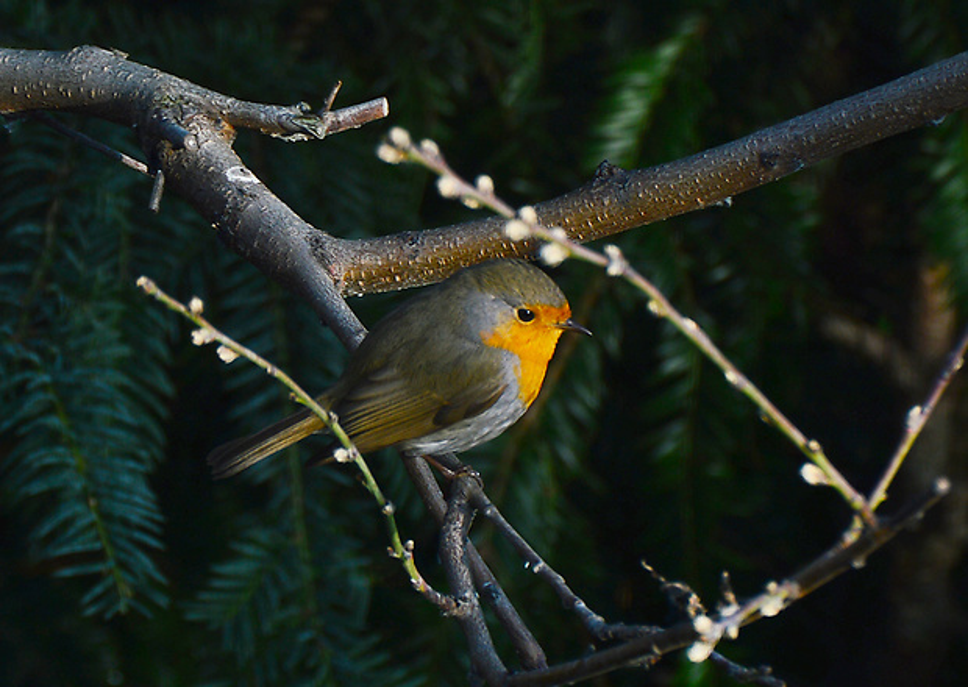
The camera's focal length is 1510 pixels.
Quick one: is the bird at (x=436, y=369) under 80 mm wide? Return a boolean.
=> True
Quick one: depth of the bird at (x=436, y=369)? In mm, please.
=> I'd estimate 488 mm.
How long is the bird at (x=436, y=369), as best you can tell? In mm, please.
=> I'd put the bird at (x=436, y=369) at 125 mm.
